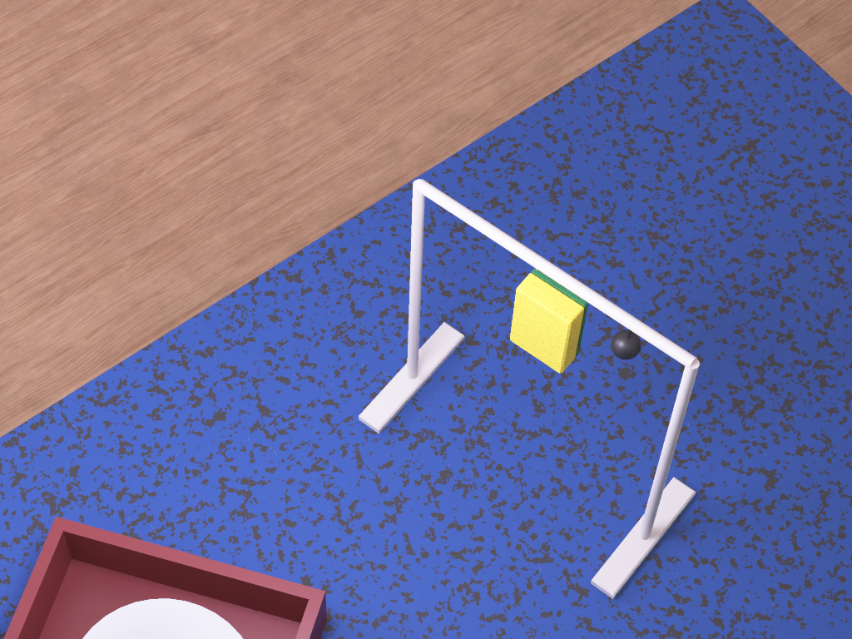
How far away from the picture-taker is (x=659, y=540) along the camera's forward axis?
7.115 feet

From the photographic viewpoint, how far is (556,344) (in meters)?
1.917

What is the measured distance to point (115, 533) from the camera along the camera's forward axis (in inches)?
81.80

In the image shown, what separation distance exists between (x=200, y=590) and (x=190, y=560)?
59 millimetres

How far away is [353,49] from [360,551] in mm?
1398

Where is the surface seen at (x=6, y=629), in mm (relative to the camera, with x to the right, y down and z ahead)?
(-449, 331, 2099)

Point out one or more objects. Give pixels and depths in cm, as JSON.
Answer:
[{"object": "sponge", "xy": [548, 320], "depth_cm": 189.3}]

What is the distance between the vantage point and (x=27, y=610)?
2.031 meters

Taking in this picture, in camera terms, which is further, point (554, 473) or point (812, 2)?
point (812, 2)

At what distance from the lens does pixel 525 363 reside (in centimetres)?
228.4

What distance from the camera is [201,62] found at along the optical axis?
3.333m

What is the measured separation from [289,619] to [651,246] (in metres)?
0.642

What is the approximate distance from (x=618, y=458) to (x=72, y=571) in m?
0.619

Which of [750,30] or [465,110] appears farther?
[465,110]

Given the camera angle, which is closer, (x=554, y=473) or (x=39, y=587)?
(x=39, y=587)

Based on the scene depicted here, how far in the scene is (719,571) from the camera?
215.4 centimetres

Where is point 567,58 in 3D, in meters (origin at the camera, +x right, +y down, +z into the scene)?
(0.241, -0.446, 3.356)

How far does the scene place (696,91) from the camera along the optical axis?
2.495 meters
